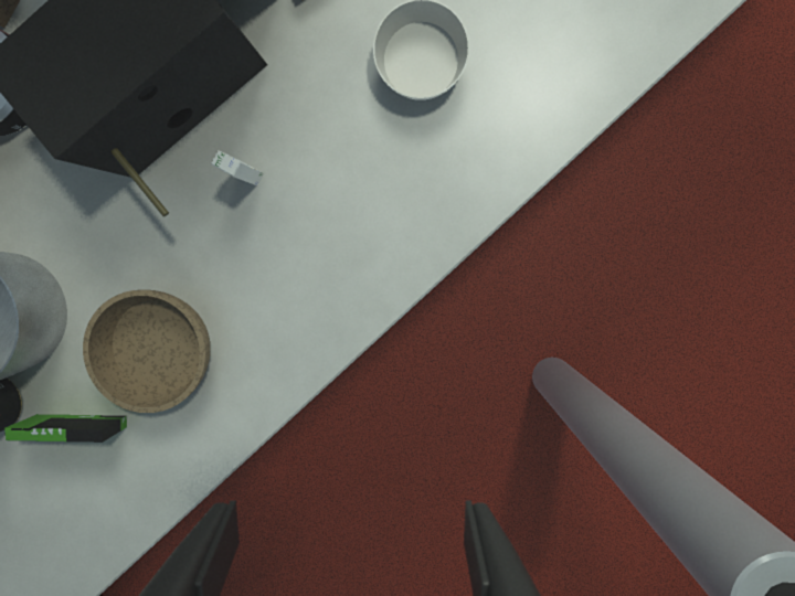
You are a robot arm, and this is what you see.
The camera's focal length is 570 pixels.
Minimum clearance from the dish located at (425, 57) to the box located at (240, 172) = 12.3cm
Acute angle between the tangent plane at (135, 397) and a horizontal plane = 79 deg
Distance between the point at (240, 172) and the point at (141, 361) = 19.2cm
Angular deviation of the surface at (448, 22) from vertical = 13 deg
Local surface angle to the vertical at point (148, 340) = 90 deg
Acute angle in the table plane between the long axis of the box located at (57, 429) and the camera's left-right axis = 0 deg
